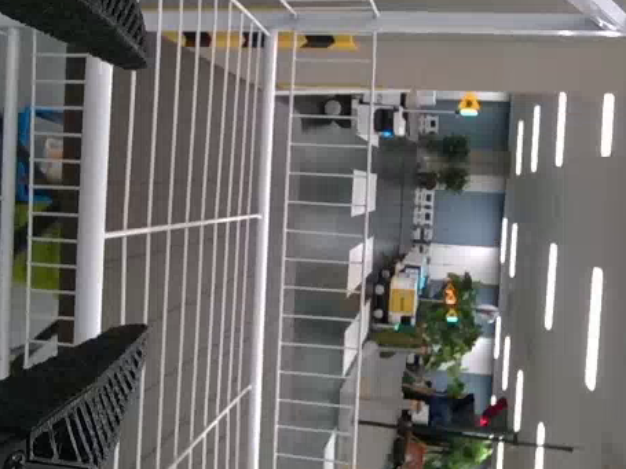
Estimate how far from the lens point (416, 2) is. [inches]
About 56.4 inches.
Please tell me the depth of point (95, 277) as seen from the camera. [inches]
About 10.7 inches.
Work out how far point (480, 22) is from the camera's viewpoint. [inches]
About 17.7 inches.
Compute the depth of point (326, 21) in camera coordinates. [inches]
About 18.9 inches.
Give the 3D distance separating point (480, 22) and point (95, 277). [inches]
About 14.6 inches.
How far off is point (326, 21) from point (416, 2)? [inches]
About 42.7 inches.
